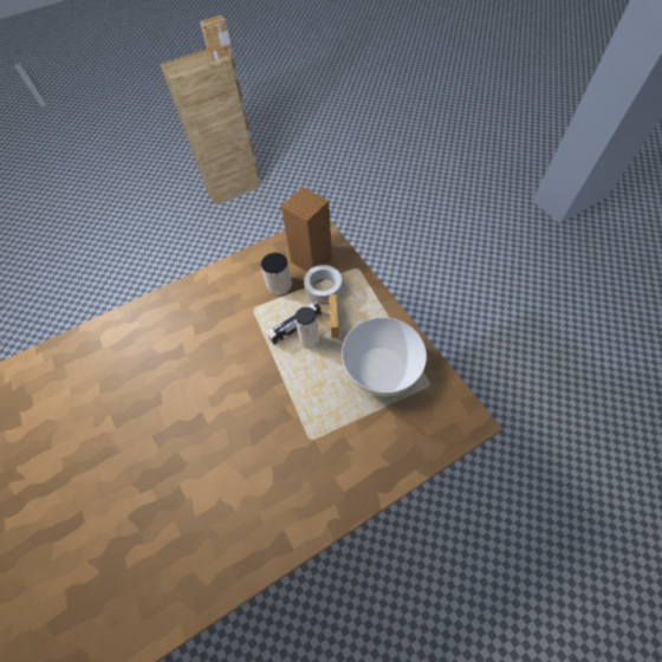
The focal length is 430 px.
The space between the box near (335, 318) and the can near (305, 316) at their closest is 3 cm.
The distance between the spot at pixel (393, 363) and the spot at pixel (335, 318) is 19 cm.
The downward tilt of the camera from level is 60 degrees.
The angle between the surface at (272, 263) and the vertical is 90 degrees.
